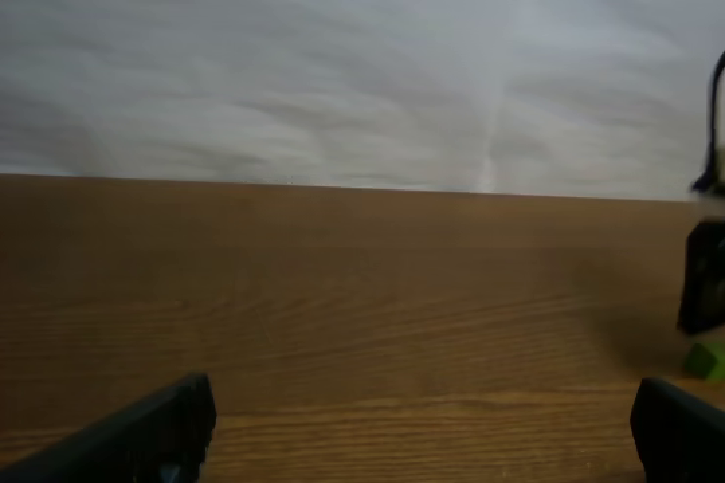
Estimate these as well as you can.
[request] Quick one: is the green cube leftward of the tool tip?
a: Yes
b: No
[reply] b
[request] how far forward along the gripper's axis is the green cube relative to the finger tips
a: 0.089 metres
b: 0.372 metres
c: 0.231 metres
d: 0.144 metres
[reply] c
